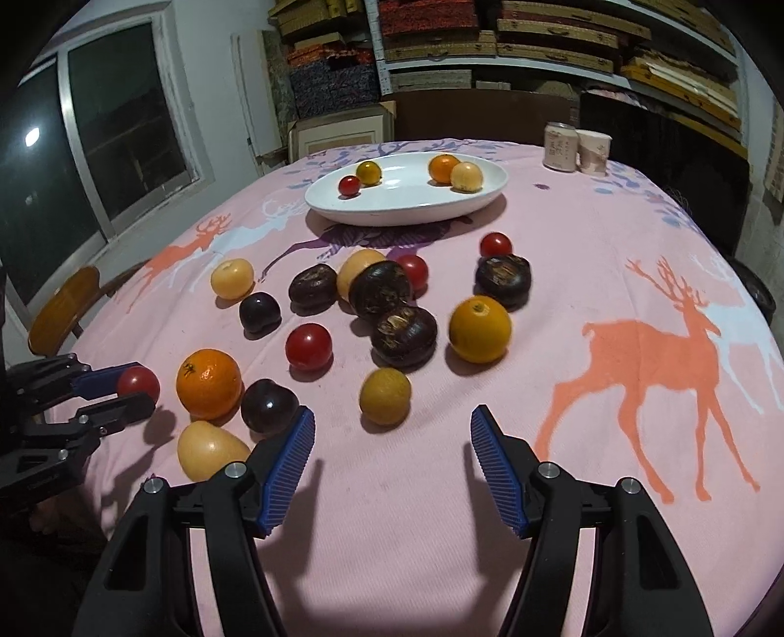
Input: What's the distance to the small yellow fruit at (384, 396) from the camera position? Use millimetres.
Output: 143 millimetres
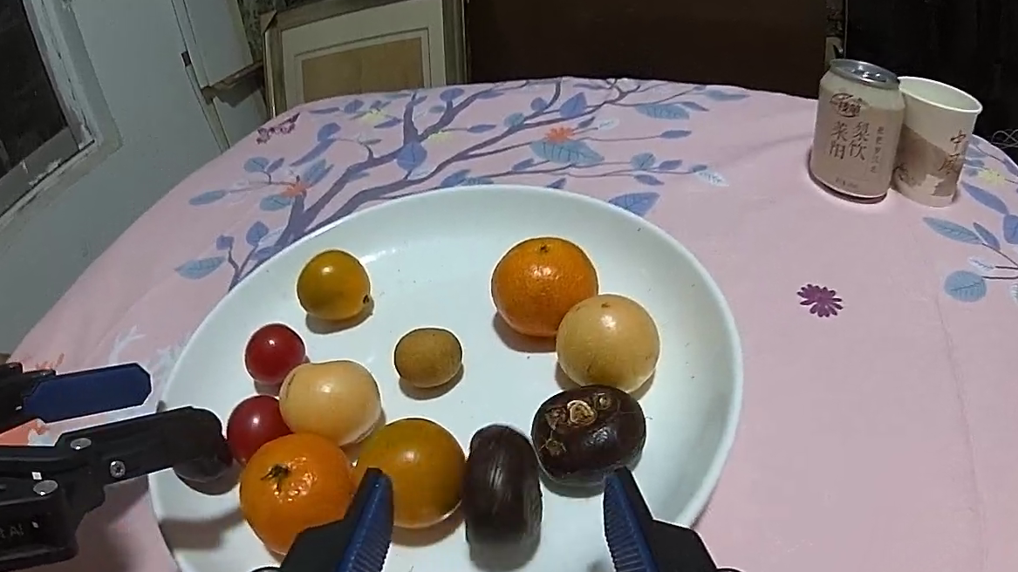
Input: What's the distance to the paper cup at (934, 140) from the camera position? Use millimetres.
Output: 264 millimetres
